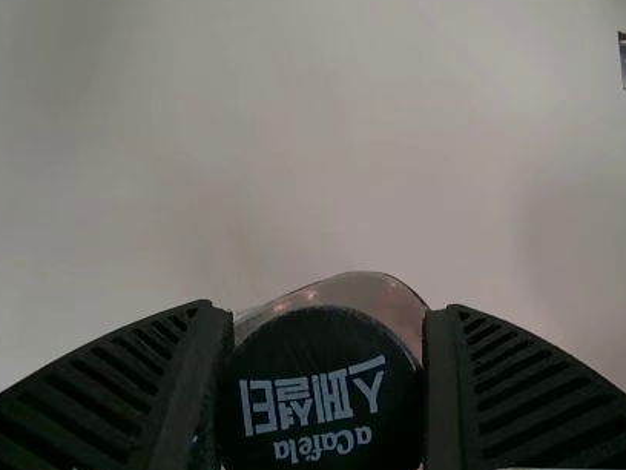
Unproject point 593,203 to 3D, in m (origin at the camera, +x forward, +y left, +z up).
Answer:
(0.301, -0.146, 0.017)

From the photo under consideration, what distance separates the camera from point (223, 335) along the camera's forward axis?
4.55 inches

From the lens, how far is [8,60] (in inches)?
14.40

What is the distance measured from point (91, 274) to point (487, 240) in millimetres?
203

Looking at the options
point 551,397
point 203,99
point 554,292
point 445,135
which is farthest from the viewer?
point 203,99

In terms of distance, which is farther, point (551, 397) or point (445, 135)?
point (445, 135)

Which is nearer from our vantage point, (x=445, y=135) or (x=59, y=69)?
(x=445, y=135)

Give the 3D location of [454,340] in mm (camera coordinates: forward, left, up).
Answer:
(109, -26, -20)

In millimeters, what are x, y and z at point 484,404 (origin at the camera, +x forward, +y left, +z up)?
(91, -27, -27)

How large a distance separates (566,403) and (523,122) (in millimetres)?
262

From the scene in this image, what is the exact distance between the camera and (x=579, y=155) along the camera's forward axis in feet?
1.020

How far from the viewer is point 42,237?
0.326 m

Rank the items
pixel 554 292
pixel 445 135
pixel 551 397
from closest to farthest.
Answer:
1. pixel 551 397
2. pixel 554 292
3. pixel 445 135

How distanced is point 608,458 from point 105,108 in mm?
329

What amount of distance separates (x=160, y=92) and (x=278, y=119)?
0.070 m

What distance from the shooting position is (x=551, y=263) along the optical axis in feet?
0.961

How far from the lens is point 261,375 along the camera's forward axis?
11.0 cm

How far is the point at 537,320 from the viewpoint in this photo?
0.284 m

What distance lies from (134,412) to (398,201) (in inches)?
9.28

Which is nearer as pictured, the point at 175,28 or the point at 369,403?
the point at 369,403

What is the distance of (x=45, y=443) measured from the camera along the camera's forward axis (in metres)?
0.085

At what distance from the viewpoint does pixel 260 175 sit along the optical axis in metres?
0.325

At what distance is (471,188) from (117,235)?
18.7 centimetres
